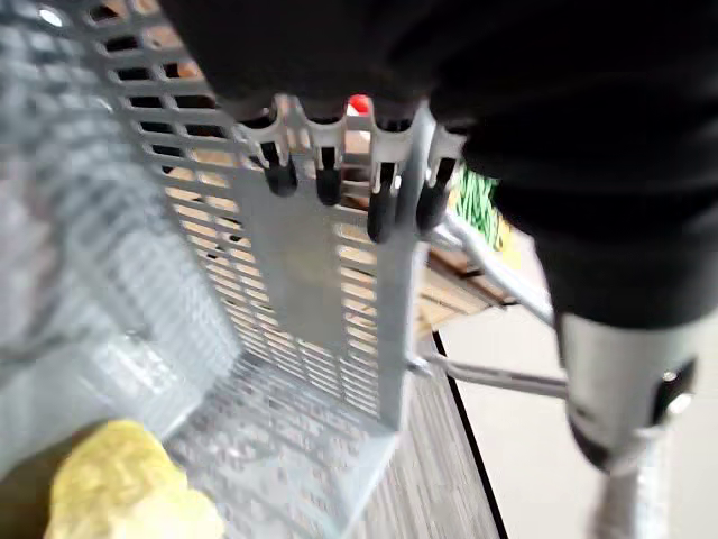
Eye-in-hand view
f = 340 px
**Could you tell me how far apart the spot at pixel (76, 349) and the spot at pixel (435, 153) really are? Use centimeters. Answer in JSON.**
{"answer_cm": 25.0}

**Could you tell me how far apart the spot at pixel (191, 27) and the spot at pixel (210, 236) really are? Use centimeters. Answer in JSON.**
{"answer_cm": 18.6}

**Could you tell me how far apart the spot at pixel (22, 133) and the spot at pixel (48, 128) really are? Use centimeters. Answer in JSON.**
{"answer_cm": 1.2}

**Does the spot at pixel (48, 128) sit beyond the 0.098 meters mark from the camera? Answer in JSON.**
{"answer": true}

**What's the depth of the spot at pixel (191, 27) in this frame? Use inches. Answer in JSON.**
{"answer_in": 2.6}

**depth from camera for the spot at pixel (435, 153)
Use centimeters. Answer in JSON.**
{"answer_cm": 10.9}

